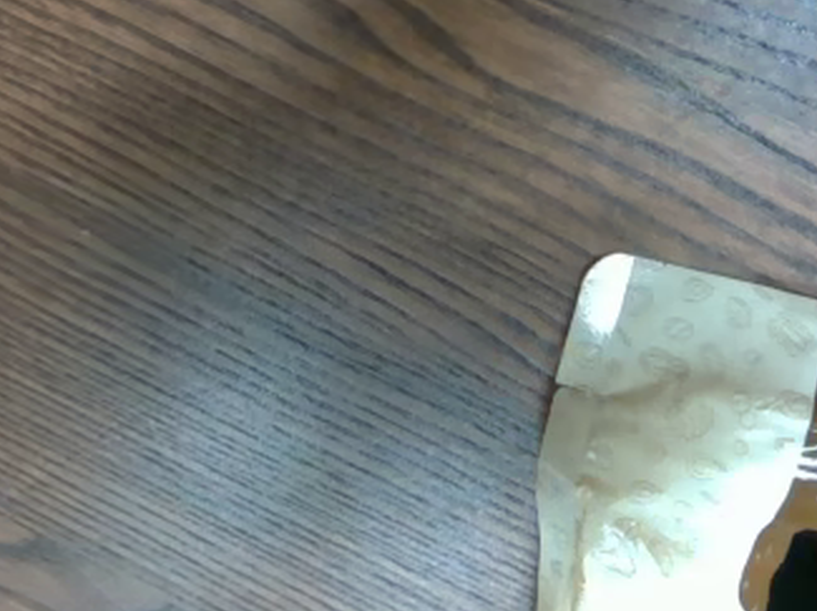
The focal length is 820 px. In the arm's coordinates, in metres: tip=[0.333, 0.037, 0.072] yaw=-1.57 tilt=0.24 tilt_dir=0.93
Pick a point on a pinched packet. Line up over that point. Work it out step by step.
Pinched packet: pixel (765, 416)
Going straight down, the gripper lands at: (402, 334)
Offset right in the image ≈ 0.072 m
Offset up in the image ≈ -0.011 m
Image right, in the arm's axes = (cos(yaw), sin(yaw)) = (cos(-1.57), sin(-1.57)) = (0.001, -1.000)
Image up, in the arm's axes = (-sin(yaw), cos(yaw)) = (1.000, 0.001)
Move = offset right · image right + offset up · image up = 0.072 · (0.001, -1.000) + (-0.011) · (1.000, 0.001) = (-0.011, -0.072) m
New position = tip + move = (0.333, 0.037) + (-0.011, -0.072) = (0.322, -0.035) m
Length of the move = √((-0.011)² + (-0.072)²) = 0.073 m
Lined up to begin with (within 0.02 m)? 0.073 ≥ 0.02, so no
